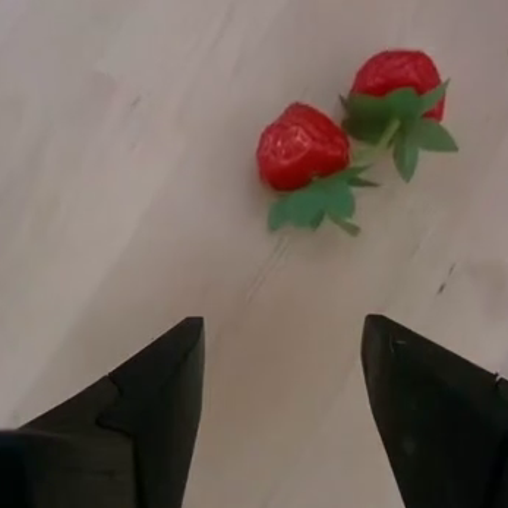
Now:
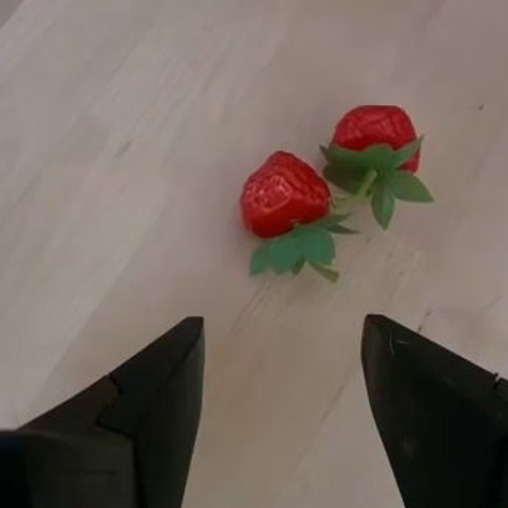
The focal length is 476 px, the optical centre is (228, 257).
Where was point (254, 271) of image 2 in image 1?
[271, 227]
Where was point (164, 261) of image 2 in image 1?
[178, 219]
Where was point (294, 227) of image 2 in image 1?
[313, 180]
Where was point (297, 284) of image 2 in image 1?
[317, 240]
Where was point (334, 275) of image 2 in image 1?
[355, 230]
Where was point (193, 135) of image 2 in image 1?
[206, 87]
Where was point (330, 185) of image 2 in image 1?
[349, 137]
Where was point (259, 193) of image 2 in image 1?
[277, 145]
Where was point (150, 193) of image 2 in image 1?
[162, 150]
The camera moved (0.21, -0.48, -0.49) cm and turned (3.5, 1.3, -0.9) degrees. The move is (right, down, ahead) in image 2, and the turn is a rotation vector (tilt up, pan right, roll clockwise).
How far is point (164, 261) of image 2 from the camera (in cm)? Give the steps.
In image 1: (178, 219)
Lens distortion: small
Without the rotation = (178, 219) rotated by (-3.5, -1.3, 0.9) degrees = (168, 247)
Parallax in y = 247 - 261 = -14 px
Pixels from centre = 247 - 257 = -10 px
Depth = (focal length * move down - pixels from centre * move ahead) / parallax = (476 * (-0.48) - (-10) * (-0.49)) / (-14) = (-228.48 - 4.9) / (-14) = -233.38 / (-14) = 16.7 cm
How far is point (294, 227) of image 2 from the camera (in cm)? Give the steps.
In image 1: (313, 180)
Lens distortion: small
Without the rotation = (313, 180) rotated by (-3.5, -1.3, 0.9) degrees = (302, 211)
Parallax in y = 211 - 227 = -16 px
Pixels from centre = 211 - 257 = -46 px
Depth = (focal length * move down - pixels from centre * move ahead) / parallax = (476 * (-0.48) - (-46) * (-0.49)) / (-16) = (-228.48 - 22.54) / (-16) = -251.02 / (-16) = 15.7 cm
